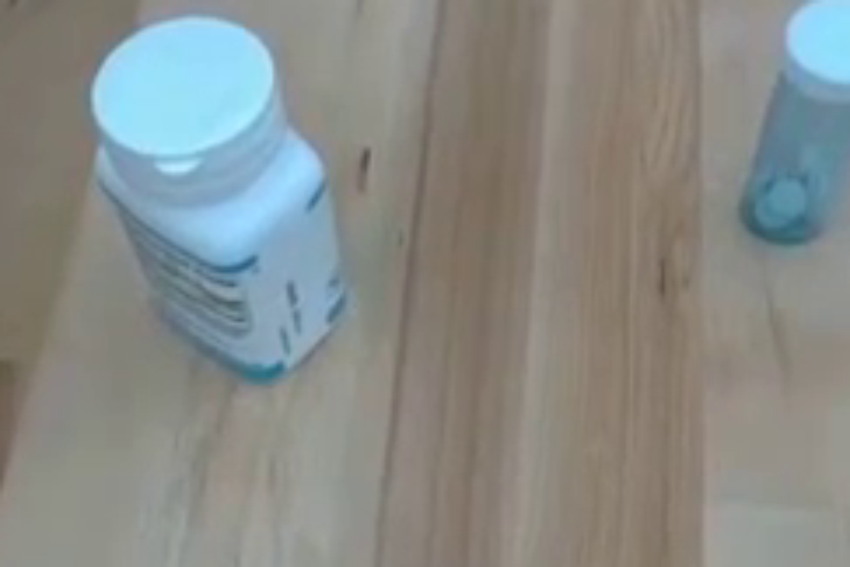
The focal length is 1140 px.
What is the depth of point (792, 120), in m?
0.262
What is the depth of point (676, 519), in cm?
26.7
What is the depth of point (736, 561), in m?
0.261
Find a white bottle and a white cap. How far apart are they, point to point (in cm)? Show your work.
White bottle: at (211, 173), depth ≈ 23.3 cm
White cap: at (848, 43), depth ≈ 24.7 cm
Gap in the image plane ≈ 14.2 cm
Depth gap = 24.7 - 23.3 = 1.4 cm
Straight-line distance = sqrt(gap in the image plane^2 + depth gap^2) = sqrt(14.2^2 + 1.4^2) = 14.3 cm
